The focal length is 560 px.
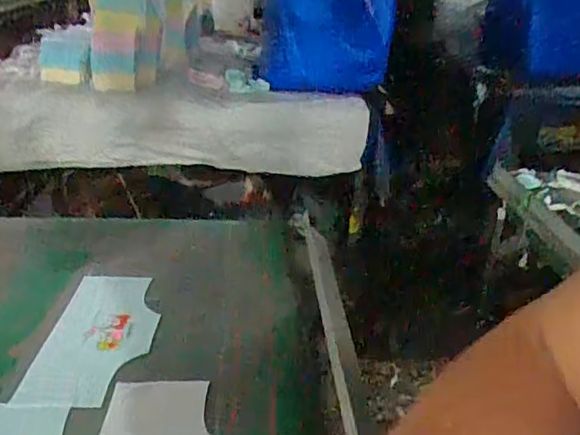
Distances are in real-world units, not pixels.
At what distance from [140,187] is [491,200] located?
145.1 cm

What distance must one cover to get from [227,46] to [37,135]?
0.99 m

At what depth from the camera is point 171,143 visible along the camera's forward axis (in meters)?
1.87

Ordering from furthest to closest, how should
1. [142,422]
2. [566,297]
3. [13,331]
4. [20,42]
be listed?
1. [20,42]
2. [13,331]
3. [142,422]
4. [566,297]

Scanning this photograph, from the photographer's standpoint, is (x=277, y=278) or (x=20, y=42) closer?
(x=277, y=278)

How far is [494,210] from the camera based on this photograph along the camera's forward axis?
4.522 ft

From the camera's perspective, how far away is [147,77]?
2129 millimetres

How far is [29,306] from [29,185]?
43.54 inches

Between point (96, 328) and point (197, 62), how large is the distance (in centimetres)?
168.9

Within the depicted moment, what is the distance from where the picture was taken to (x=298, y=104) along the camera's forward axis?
1.83 metres

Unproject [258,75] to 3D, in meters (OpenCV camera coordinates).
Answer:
(-0.109, -0.505, 2.044)

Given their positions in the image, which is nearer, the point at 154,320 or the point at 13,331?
the point at 154,320

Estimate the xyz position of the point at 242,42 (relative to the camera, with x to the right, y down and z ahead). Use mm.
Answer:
(-204, -770, 2549)

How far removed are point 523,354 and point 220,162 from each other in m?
1.52

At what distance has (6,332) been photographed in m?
0.88

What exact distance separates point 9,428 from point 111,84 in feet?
5.00

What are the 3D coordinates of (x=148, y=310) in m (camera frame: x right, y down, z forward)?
(-0.209, 0.139, 0.835)

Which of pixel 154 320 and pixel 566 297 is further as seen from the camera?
pixel 154 320

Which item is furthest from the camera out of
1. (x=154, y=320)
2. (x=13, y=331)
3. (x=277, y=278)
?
(x=277, y=278)

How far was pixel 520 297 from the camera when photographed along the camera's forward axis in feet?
4.18

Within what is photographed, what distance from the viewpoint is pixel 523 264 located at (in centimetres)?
124.8

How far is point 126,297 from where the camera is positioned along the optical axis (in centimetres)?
84.5

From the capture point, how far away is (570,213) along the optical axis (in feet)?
3.96
